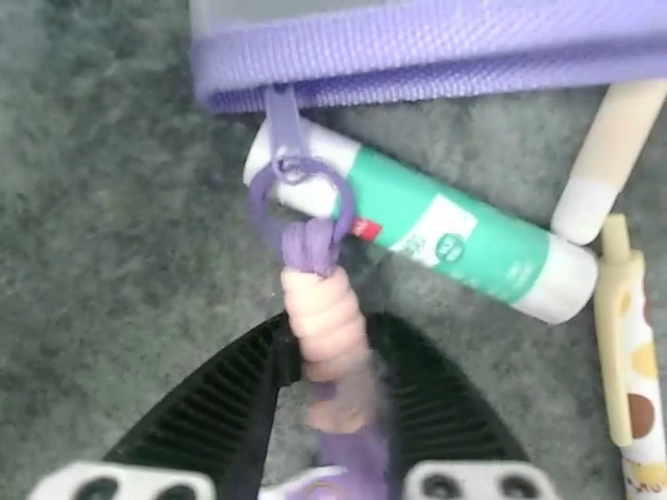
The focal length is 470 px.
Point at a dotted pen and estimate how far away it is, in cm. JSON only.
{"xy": [630, 354], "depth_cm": 11.9}
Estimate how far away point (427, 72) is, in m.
0.11
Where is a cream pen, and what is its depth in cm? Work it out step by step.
Pixel: (615, 125)
Opposite edges: (568, 239), (642, 81)
Span in the image = √((642 - 568)² + (239 - 81)²) = 174 px
True span ≈ 4.1 cm
Distance from the camera = focal length × true span / span in the image = 470 × 4.1 / 174 = 11.1 cm
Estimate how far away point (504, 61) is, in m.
0.10
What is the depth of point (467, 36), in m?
0.09
